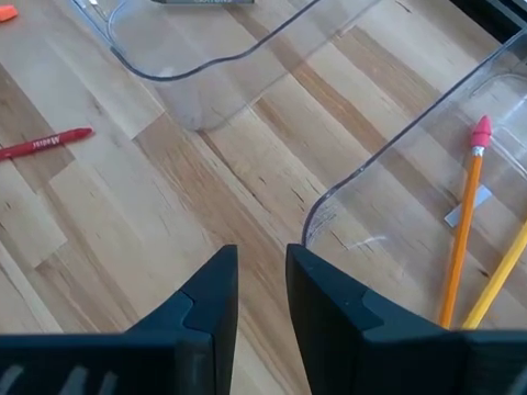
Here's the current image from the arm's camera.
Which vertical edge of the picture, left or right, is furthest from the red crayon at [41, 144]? Right
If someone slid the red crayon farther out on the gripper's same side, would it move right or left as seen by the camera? Left
